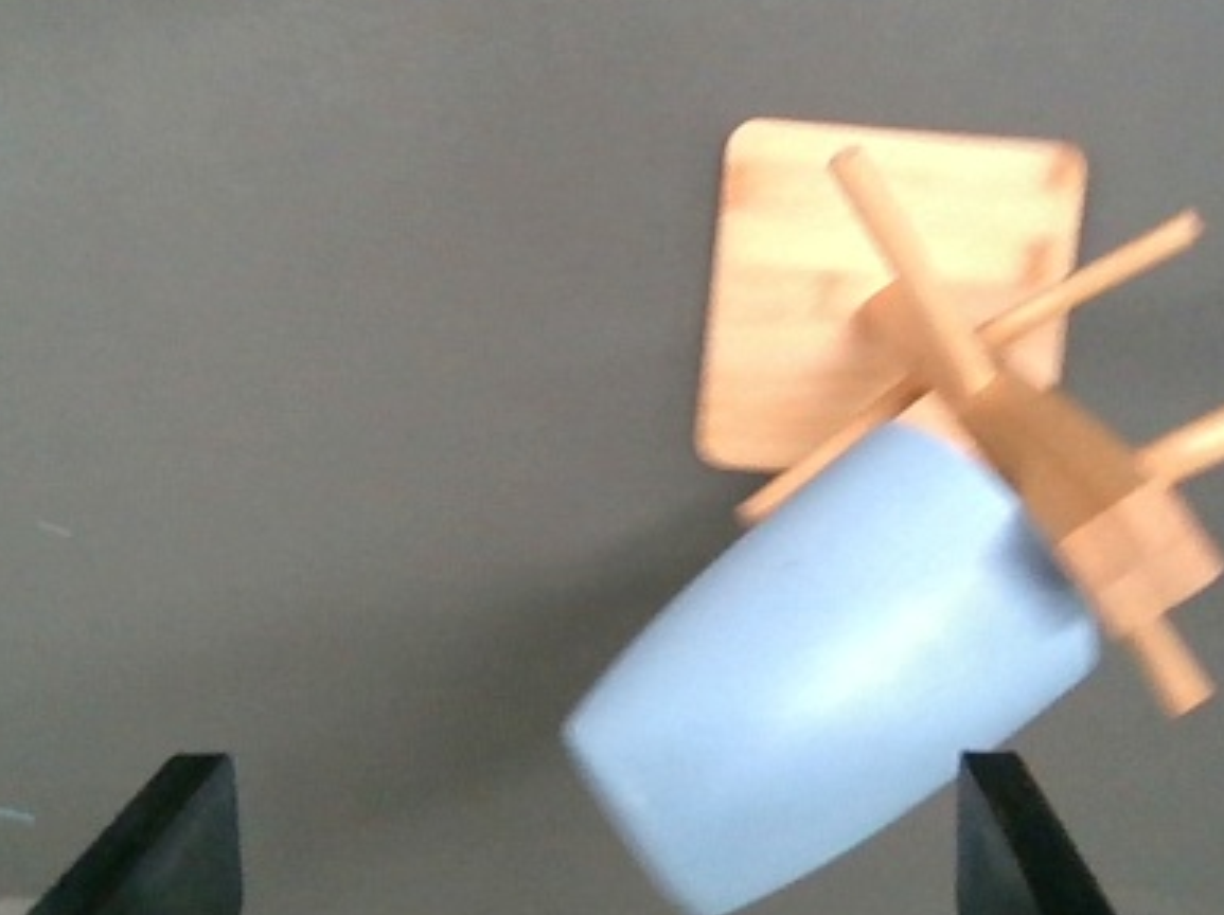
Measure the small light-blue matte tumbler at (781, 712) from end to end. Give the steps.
Actual size ≈ 11.2 cm
Opposite edges: (625, 837), (1025, 518)
Size in pixels = √((1025 − 625)² + (837 − 518)²) = 512 px
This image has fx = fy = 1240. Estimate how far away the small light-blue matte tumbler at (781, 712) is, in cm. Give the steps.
Depth = focal length × actual size ÷ size in pixels = 1240 × 11.2 ÷ 512 = 27.1 cm
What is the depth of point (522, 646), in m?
0.615
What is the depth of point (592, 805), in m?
0.628
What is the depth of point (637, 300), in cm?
58.3
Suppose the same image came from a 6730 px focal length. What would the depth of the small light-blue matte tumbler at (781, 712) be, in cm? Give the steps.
Depth = focal length × actual size ÷ size in pixels = 6730 × 11.2 ÷ 512 = 147.2 cm
